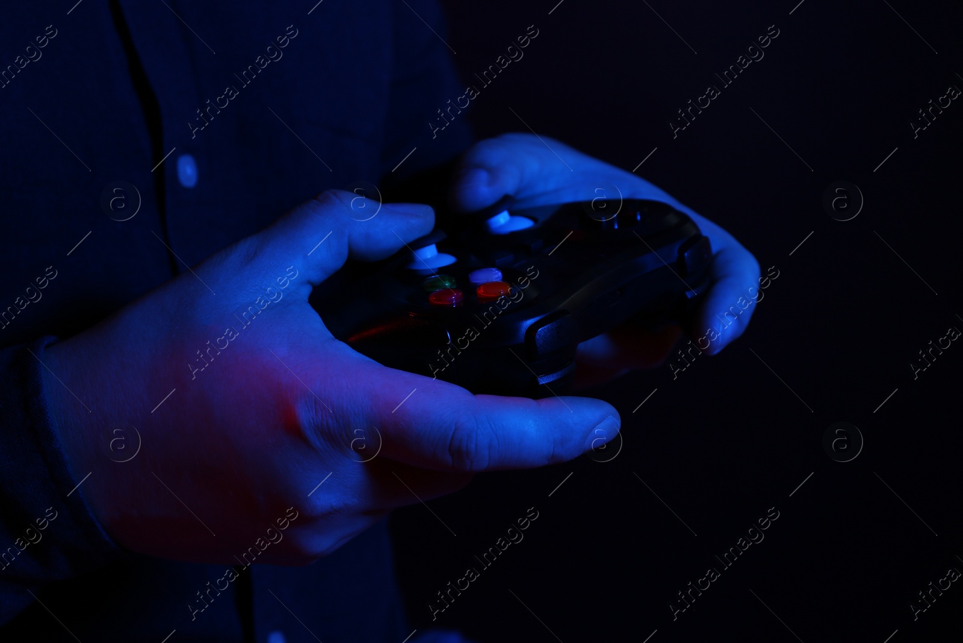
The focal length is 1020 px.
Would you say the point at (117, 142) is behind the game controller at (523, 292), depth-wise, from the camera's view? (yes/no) yes
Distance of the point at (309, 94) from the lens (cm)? 44.6 cm
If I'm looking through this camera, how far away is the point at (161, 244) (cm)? 38.3 cm
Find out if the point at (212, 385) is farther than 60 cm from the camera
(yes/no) no
